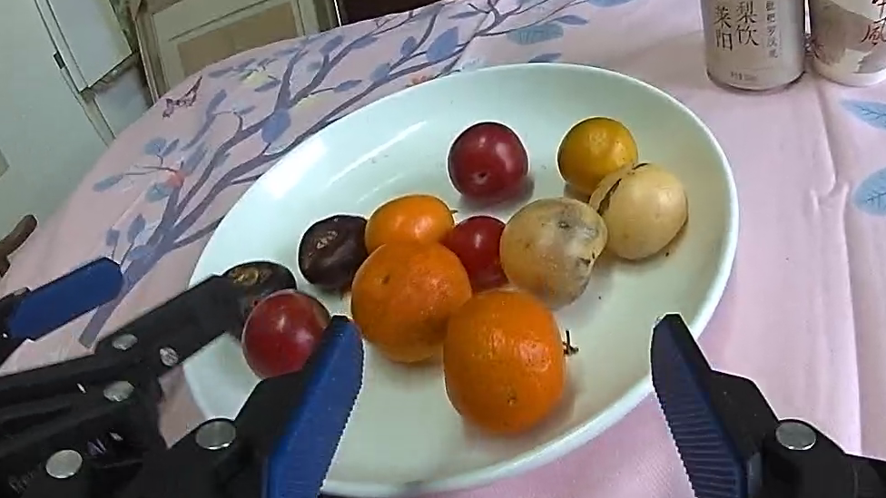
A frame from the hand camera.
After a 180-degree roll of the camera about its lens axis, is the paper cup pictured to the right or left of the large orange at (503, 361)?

left

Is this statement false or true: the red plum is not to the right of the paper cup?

true

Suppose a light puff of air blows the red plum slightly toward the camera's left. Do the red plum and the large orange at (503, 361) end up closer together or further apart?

further apart

